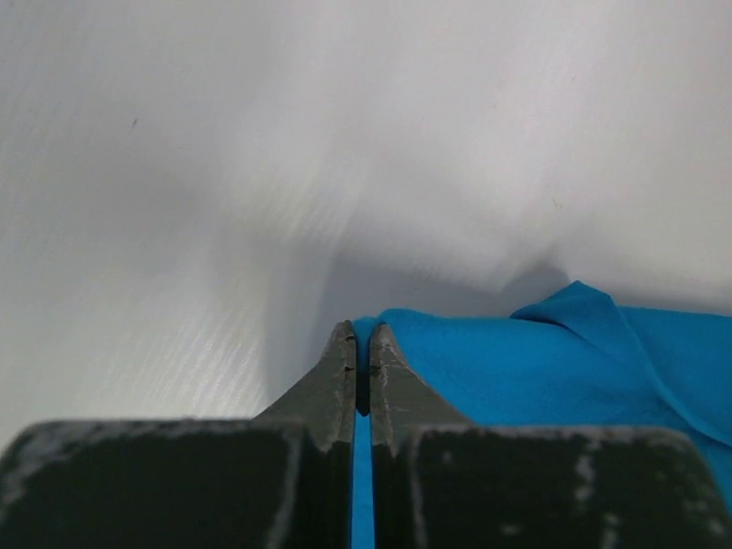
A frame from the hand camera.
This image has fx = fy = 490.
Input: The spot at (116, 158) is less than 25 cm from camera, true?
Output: yep
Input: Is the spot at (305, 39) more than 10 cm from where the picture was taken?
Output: yep
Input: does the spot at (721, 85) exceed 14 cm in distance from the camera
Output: yep
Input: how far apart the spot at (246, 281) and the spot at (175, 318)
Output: 3.0 cm
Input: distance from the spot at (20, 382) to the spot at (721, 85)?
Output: 33.4 cm
